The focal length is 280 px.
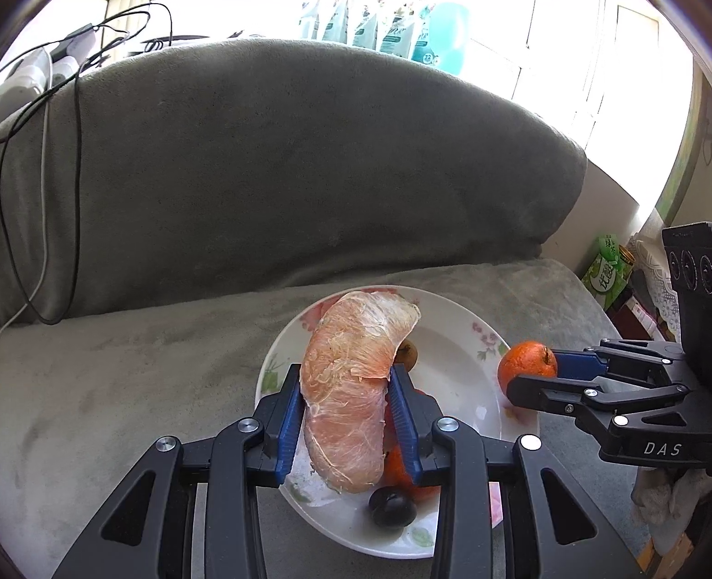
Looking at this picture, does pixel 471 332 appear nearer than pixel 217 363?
No

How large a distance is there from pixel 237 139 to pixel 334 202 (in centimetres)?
9.3

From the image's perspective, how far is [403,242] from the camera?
27.7 cm

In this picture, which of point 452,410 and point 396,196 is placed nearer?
point 452,410

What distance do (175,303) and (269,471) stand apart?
0.618 ft

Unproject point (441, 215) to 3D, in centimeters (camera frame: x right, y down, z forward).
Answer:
(8.6, -7.6, 27.0)

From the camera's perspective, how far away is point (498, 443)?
7.0 cm

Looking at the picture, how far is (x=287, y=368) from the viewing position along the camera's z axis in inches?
6.04

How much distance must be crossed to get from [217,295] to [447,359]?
0.662ft

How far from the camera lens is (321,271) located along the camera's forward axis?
262mm

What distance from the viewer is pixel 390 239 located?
26.9 centimetres

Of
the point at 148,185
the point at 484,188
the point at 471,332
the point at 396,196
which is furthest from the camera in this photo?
the point at 484,188

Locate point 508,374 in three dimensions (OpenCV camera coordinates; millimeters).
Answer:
(87, 47, 138)

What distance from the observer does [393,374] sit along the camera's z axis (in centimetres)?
10.8

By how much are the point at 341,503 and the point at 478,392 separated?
122 mm

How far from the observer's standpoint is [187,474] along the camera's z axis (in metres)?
0.058

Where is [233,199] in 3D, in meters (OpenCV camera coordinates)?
(-0.088, -0.066, 0.184)

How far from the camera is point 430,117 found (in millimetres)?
192

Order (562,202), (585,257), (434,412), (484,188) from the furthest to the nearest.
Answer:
(585,257)
(562,202)
(484,188)
(434,412)

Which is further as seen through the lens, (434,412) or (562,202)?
(562,202)

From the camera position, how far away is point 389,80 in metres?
0.161

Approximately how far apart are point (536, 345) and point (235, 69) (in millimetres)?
246

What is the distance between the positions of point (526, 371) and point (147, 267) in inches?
11.00
